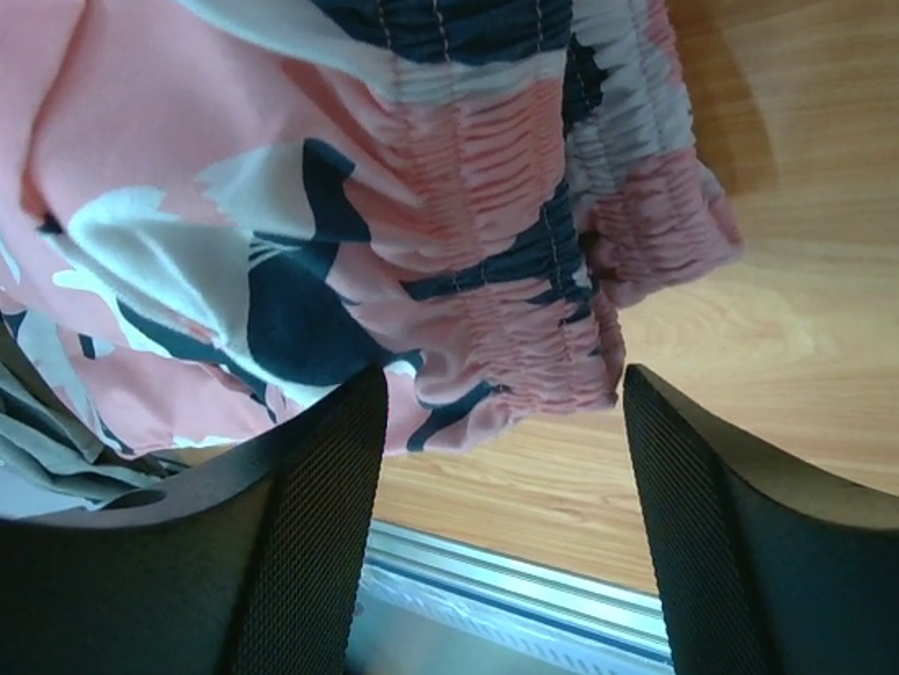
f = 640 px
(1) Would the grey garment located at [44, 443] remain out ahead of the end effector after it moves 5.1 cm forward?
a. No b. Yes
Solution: b. Yes
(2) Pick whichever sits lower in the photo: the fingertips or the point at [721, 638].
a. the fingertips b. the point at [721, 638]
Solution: b. the point at [721, 638]
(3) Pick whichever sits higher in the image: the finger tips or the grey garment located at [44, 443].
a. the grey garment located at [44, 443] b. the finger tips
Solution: b. the finger tips
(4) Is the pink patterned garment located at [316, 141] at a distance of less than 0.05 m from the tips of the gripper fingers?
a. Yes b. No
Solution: b. No
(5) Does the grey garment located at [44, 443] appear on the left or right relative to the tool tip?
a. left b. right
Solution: a. left
